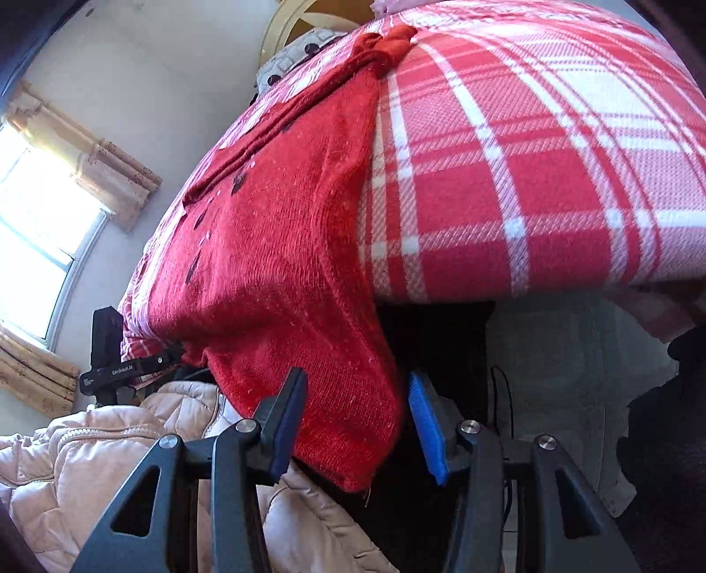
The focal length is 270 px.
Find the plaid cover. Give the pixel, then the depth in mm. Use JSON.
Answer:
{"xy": [529, 176], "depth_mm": 81}

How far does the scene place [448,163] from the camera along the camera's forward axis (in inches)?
4.02

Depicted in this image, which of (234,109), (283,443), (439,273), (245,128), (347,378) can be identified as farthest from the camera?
(234,109)

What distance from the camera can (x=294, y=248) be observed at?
12.6 cm

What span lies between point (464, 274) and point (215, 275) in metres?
0.168

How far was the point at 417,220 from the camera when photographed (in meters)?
0.104

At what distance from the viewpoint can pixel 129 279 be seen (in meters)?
1.148

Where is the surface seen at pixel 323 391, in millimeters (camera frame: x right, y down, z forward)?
(-16, 46, 134)

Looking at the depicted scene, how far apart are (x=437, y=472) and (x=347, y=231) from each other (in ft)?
0.325

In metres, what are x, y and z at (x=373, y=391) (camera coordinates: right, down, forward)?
(0.009, 0.042, 0.122)

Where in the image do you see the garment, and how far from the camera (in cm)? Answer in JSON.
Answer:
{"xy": [274, 264], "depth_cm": 13.3}

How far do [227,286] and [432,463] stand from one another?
6.09 inches

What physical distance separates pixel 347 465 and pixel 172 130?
7.300 ft

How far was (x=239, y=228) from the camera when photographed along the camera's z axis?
17.6cm

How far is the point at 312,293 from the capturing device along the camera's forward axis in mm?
119

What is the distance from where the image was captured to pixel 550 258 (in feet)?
0.264

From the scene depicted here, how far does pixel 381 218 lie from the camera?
0.371ft

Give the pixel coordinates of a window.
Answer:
(35,229)

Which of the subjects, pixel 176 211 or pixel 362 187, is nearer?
pixel 362 187

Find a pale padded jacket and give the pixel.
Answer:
(88, 462)

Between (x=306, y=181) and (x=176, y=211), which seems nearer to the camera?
(x=306, y=181)
